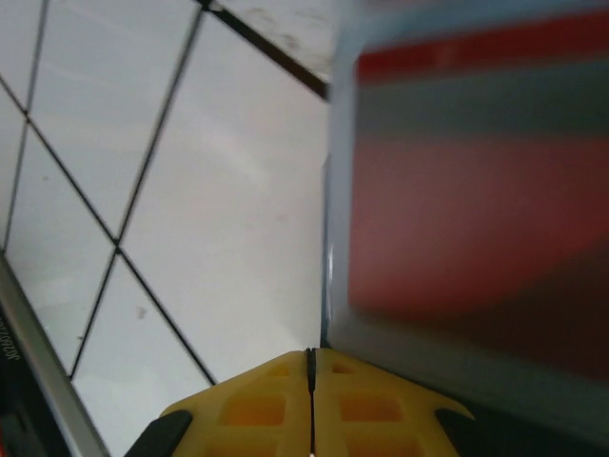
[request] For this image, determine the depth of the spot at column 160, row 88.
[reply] ~5.0 inches
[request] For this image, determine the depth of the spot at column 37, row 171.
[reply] ~7.7 inches
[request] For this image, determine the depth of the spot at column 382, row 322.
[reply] ~3.5 inches
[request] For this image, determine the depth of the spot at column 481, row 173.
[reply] ~2.9 inches
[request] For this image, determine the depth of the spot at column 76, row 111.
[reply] ~6.4 inches
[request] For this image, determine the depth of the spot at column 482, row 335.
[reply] ~3.0 inches
